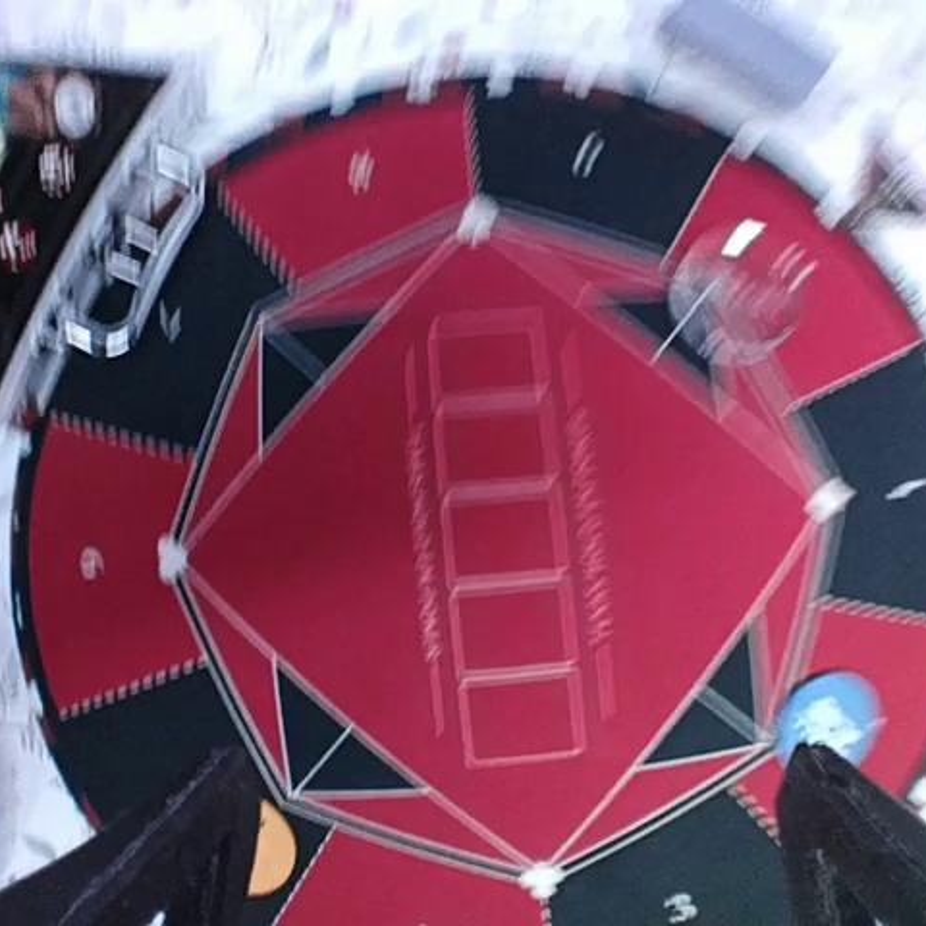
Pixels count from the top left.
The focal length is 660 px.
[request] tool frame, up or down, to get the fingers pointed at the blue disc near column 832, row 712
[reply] Down.
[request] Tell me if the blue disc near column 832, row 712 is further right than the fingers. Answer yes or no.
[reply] Yes.
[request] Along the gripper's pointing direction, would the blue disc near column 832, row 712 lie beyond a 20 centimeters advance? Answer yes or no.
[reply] No.
